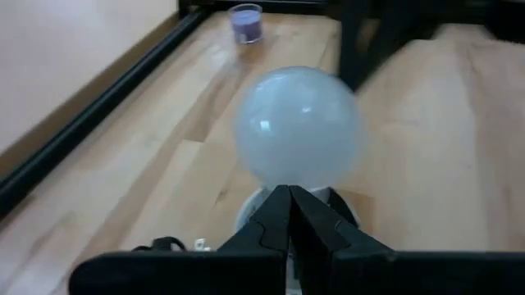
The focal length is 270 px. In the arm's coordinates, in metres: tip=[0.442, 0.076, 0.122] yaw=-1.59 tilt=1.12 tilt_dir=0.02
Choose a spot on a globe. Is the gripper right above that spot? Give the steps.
Globe: pixel (297, 124)
Where the gripper would land: (291, 288)
Offset right in the picture ≈ 0.005 m
Offset up in the picture ≈ 0.030 m
Picture right, in the arm's axes = (cos(yaw), sin(yaw)) = (cos(-1.59), sin(-1.59)) = (-0.019, -1.000)
Picture up, in the arm's axes = (-sin(yaw), cos(yaw)) = (1.000, -0.019)
Move = offset right * picture right + offset up * picture up = 0.005 * (-0.019, -1.000) + 0.030 * (1.000, -0.019) = (0.030, -0.006) m
New position = tip + move = (0.442, 0.076) + (0.030, -0.006) = (0.472, 0.070) m
Length of the move = sqrt(0.030^2 + (-0.006)^2) = 0.031 m
Lined up (within 0.02 m)? 0.031 >= 0.02, so no
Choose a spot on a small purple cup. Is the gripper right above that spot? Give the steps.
Small purple cup: pixel (245, 23)
Where the gripper would land: (291, 288)
Offset right in the picture ≈ -0.047 m
Offset up in the picture ≈ 0.366 m
Picture right, in the arm's axes = (cos(yaw), sin(yaw)) = (cos(-1.59), sin(-1.59)) = (-0.019, -1.000)
Picture up, in the arm's axes = (-sin(yaw), cos(yaw)) = (1.000, -0.019)
Move = offset right * picture right + offset up * picture up = -0.047 * (-0.019, -1.000) + 0.366 * (1.000, -0.019) = (0.367, 0.040) m
New position = tip + move = (0.442, 0.076) + (0.367, 0.040) = (0.809, 0.116) m
Length of the move = sqrt(0.367^2 + 0.040^2) = 0.369 m
Lined up (within 0.02 m)? 0.369 >= 0.02, so no
